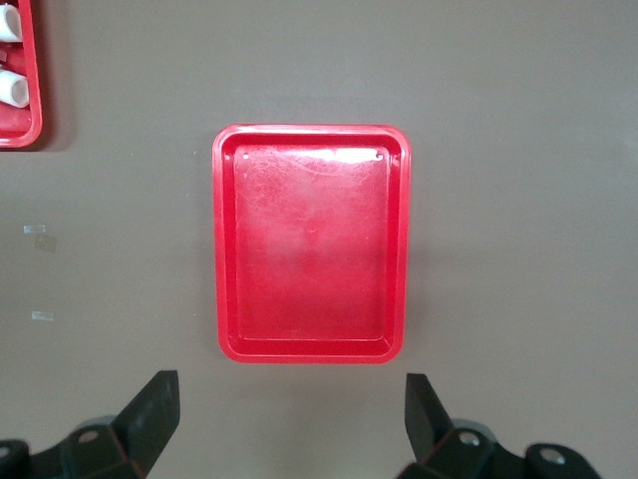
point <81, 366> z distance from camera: 23.1 in.
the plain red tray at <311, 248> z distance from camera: 21.9 in.
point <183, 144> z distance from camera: 21.1 in.
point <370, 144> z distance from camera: 20.9 in.
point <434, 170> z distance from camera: 21.3 in.
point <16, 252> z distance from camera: 22.1 in.
